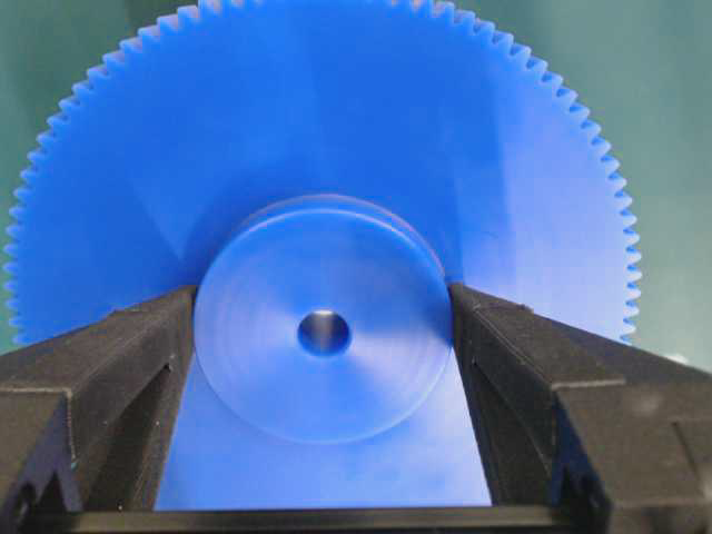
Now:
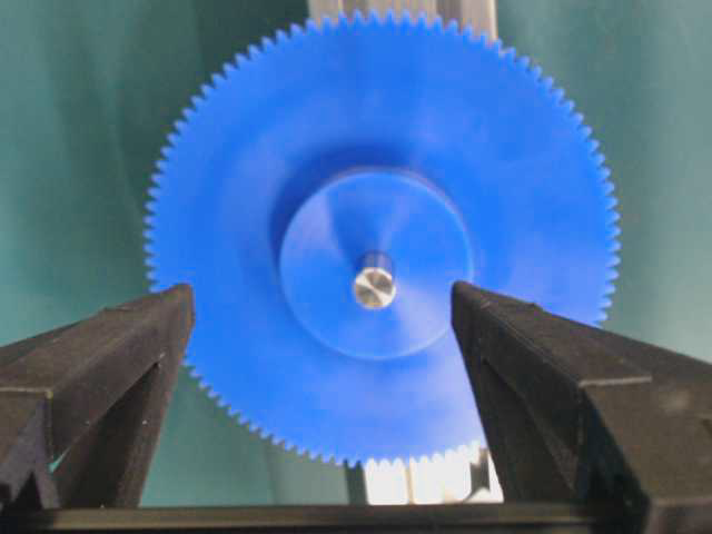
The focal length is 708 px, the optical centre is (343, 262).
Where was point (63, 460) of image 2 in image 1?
on the gripper
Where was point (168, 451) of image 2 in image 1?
hidden
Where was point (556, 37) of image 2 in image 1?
out of view
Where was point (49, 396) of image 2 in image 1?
on the gripper
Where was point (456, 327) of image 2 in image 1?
on the gripper
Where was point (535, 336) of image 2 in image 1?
on the gripper
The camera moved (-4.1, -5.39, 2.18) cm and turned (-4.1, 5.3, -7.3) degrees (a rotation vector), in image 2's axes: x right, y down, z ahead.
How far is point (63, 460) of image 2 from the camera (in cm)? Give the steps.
Same point in image 1: it moves with the camera, so can't triangulate
Depth by eye ≈ 13.0 cm
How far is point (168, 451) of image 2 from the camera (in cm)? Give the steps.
Same point in image 1: hidden, so can't triangulate
Depth by eye ≈ 31.0 cm
